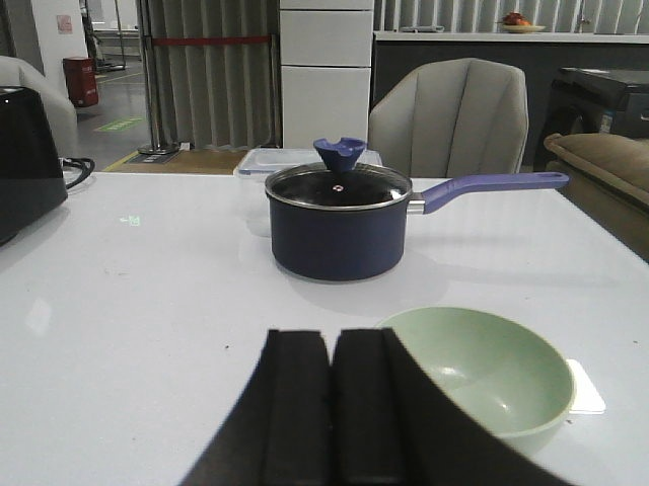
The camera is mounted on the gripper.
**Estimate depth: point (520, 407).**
353 mm.

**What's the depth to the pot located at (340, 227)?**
I'd estimate 519 mm.

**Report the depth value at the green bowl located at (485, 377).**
It's 385 mm away.

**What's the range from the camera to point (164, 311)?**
497 mm or so.

